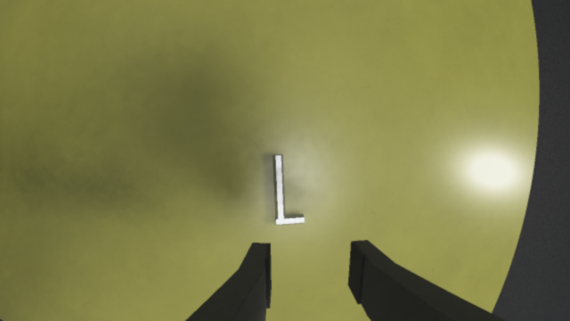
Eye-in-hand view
Is the hex key higher or lower than the gripper's aim point in the wrist camera, and by what distance? A rough figure will do.

20 mm up.

Is point x=104, y=140 higher or lower than the gripper's aim point in the wrist camera, and by what distance? A rough figure will do.

62 mm up.

Is point x=465, y=132 higher or lower than the gripper's aim point in the wrist camera, and by what distance? A rough figure will do.

72 mm up.

Is point x=379, y=0 higher or lower than the gripper's aim point in the wrist camera, and by what distance? A rough figure will do.

185 mm up.

teleop check: sideways distance from claw to the hex key? A rough figure will do.

14 mm left.

Along the approach direction, how far is the hex key past the fingertips? A rough figure will do.

80 mm.

Sideways, where's point x=104, y=140 compared to the fingertips? A rough figure will do.

155 mm left.

how far is point x=379, y=0 off the gripper centerline, left or right? A rough figure will do.

72 mm right.

